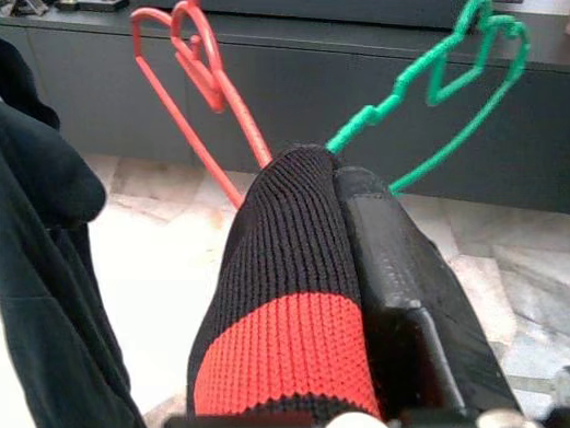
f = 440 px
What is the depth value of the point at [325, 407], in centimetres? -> 6.1 cm
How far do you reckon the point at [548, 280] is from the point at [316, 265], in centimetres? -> 128.1 cm
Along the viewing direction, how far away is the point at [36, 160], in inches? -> 13.4 in
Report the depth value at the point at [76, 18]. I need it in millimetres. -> 978 mm
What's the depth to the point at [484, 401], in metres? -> 0.068 m
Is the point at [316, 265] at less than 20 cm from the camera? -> yes
